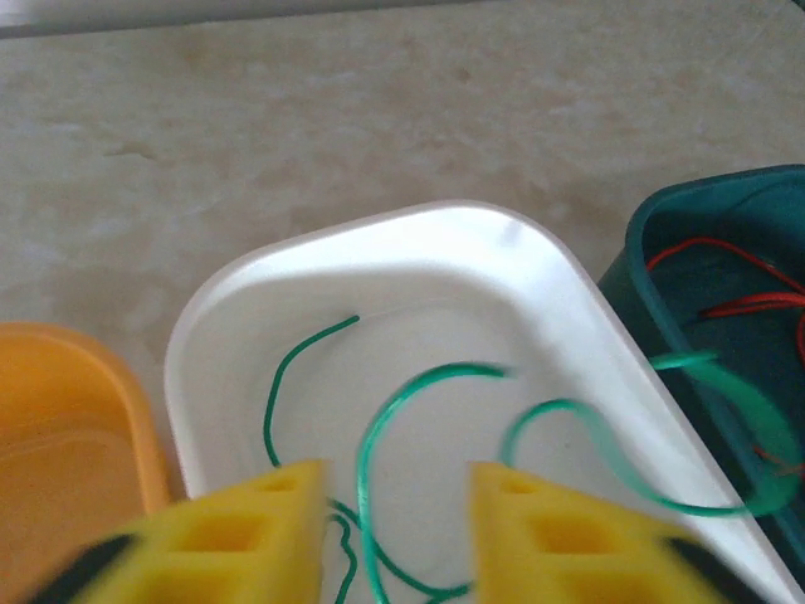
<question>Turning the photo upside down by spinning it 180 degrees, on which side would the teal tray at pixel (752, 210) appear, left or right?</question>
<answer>left</answer>
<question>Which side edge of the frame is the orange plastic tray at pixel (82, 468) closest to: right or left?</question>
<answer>left</answer>
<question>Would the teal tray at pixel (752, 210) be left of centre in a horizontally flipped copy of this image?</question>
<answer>yes</answer>
